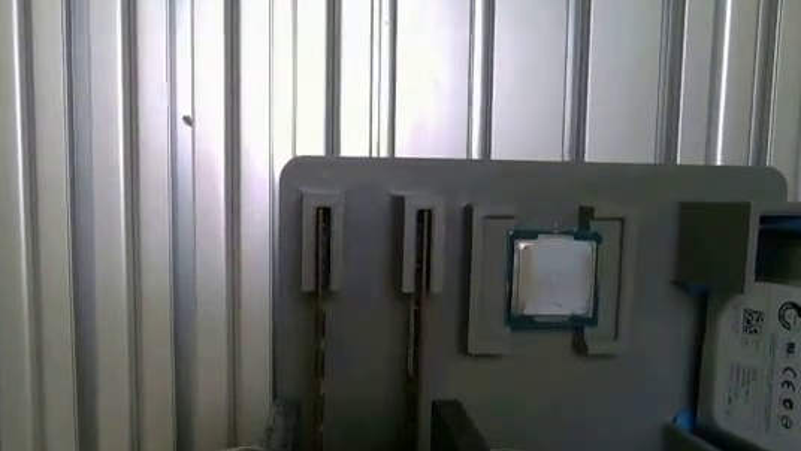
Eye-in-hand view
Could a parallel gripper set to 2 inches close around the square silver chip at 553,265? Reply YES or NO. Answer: YES.
